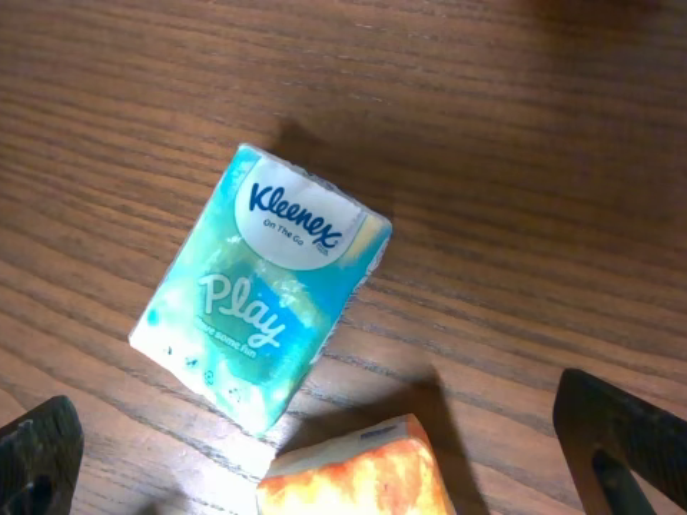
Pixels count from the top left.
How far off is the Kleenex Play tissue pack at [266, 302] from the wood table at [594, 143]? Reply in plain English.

About 11cm apart.

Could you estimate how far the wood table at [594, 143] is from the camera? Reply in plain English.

Estimated at 15cm.

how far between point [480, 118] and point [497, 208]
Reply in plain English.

~3cm

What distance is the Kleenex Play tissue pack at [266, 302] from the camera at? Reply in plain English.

I'd say 13cm.

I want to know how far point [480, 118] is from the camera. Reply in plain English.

The depth is 16cm.

